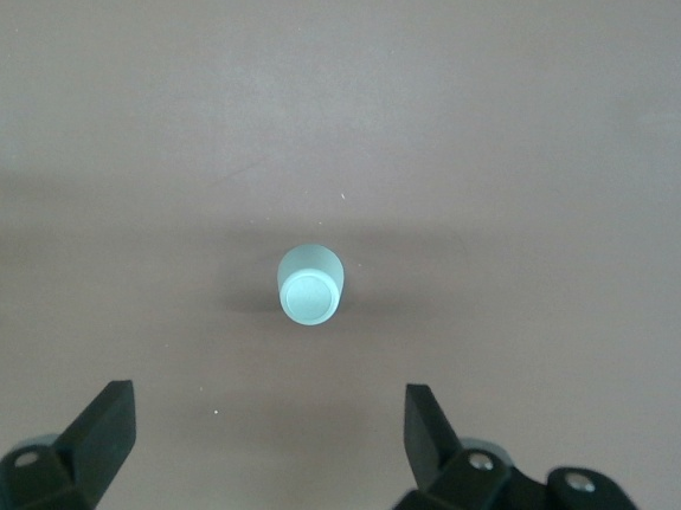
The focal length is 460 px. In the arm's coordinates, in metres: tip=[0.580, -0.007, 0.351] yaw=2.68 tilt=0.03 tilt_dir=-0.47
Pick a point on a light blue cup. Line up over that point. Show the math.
Light blue cup: at (310, 272)
Going straight down, the gripper lands at: (302, 245)
Offset right in the picture ≈ 0.010 m
Offset up in the picture ≈ -0.015 m
Picture right, in the arm's axes = (cos(yaw), sin(yaw)) = (cos(2.68), sin(2.68)) = (-0.895, 0.445)
Picture up, in the arm's axes = (-sin(yaw), cos(yaw)) = (-0.445, -0.895)
Move = offset right × picture right + offset up × picture up = 0.010 × (-0.895, 0.445) + (-0.015) × (-0.445, -0.895) = (-0.002, 0.018) m
New position = tip + move = (0.580, -0.007) + (-0.002, 0.018) = (0.578, 0.011) m
Length of the move = √((-0.002)² + 0.018²) = 0.018 m
Lined up before moving (within 0.02 m)? 0.018 < 0.02, so yes
